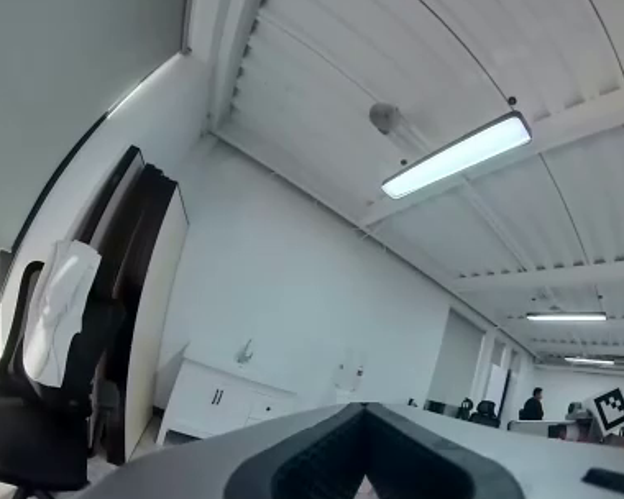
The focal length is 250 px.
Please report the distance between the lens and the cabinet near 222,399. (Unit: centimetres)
180.2 cm
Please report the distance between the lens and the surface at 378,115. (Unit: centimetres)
143.7 cm
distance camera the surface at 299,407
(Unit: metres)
2.453 m
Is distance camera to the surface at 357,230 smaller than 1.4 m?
Nope
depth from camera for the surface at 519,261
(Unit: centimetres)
244.6 cm
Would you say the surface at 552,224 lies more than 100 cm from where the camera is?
Yep
